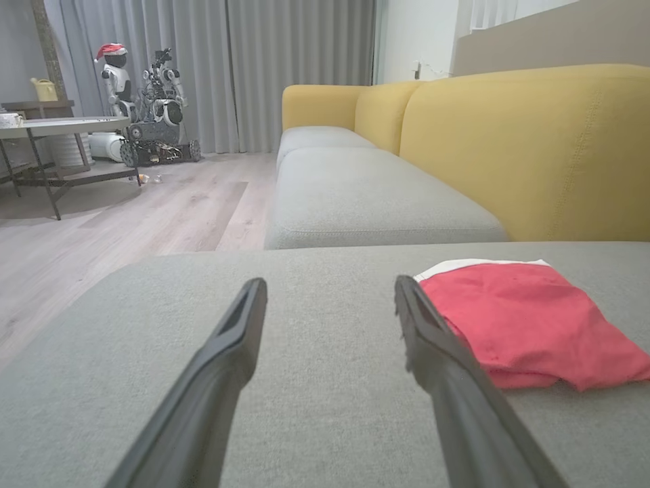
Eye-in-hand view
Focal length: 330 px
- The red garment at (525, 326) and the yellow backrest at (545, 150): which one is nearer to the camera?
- The red garment, I think.
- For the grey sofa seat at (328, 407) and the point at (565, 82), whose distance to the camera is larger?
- Probably the point at (565, 82).
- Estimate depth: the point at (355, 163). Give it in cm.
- Looks like 122.3 centimeters.
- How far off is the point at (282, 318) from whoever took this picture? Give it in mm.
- Roughly 350 millimeters from the viewpoint.
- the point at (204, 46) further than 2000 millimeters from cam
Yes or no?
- Yes.
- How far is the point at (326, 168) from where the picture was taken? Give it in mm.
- The point at (326, 168) sits about 1122 millimeters away.
